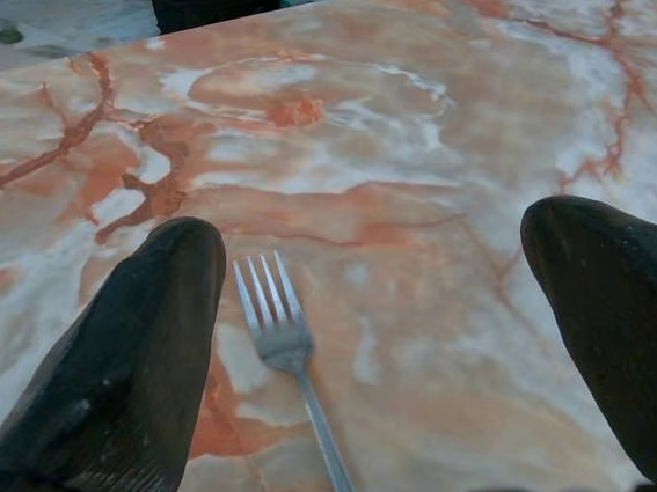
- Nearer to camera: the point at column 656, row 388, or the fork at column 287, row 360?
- the point at column 656, row 388
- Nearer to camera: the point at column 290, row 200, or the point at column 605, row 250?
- the point at column 605, row 250
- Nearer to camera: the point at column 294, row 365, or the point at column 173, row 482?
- the point at column 173, row 482
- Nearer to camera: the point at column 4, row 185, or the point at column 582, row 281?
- the point at column 582, row 281
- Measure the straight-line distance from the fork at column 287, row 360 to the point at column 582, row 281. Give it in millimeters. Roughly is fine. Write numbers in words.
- one hundred twenty-two millimetres
